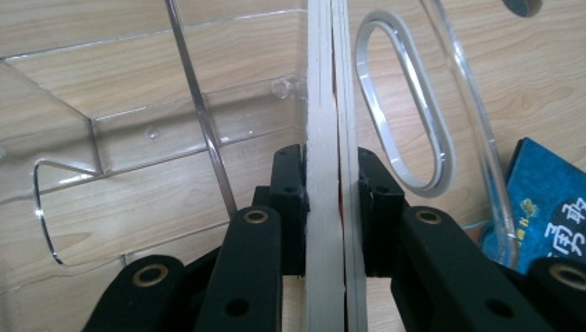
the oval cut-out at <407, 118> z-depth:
10.1 inches
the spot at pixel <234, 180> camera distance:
8.8 inches
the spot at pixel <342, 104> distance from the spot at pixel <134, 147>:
6.9 inches
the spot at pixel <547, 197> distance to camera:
9.2 inches
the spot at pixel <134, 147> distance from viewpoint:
8.5 inches
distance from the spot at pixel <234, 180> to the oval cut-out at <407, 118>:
6.1 inches
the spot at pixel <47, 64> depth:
8.5 inches
